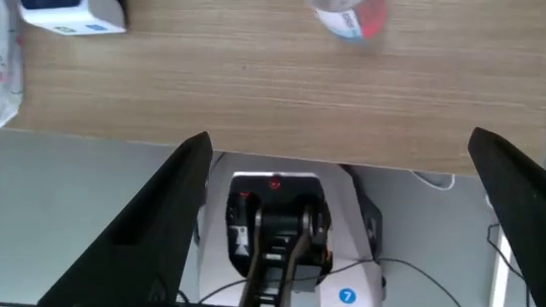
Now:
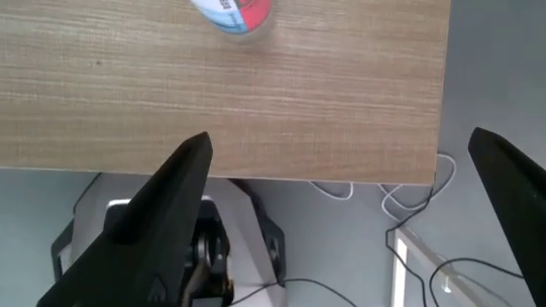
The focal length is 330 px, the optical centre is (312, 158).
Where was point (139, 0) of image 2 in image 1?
[276, 15]
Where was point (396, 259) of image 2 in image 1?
[498, 255]
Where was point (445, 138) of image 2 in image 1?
out of view
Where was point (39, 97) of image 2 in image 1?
[203, 94]
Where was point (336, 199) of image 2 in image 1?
[437, 189]
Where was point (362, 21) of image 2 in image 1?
[473, 21]
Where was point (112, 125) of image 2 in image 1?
[252, 117]
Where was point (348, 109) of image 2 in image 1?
[454, 106]
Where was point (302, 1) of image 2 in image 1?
[414, 6]
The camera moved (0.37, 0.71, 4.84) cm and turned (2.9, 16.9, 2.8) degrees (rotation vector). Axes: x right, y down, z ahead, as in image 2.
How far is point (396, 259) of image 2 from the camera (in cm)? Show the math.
Same point in image 1: (498, 255)
Lens distortion: small
Corrected for the turn = (498, 255) rotated by (-2.9, -16.9, -2.8) degrees = (391, 256)
Disparity in x = 391 - 396 = -5 px, too small to triangulate
Depth by eye ≈ 108.3 cm
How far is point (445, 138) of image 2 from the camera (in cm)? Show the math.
Same point in image 1: out of view, so can't triangulate
Depth by eye ≈ 107.1 cm
